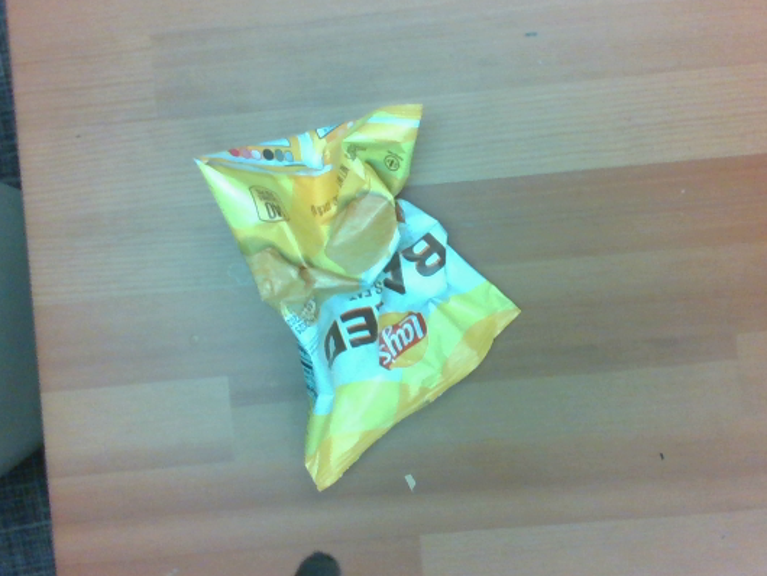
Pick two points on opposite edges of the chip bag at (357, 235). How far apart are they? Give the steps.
Actual span ≈ 13.2 cm
Edge pixels: (319, 129), (419, 407)
Span in the image = √((419 - 319)² + (407 - 129)²) = 295 px
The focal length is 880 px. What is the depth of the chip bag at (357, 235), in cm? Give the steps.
Distance from the camera = focal length · actual span / span in the image = 880 · 13.2 / 295 = 39.4 cm
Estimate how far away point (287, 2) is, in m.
0.414
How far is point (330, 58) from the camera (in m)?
0.413
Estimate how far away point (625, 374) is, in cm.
41.7
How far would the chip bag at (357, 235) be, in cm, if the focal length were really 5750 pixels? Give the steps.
Distance from the camera = focal length · actual span / span in the image = 5750 · 13.2 / 295 = 257.3 cm
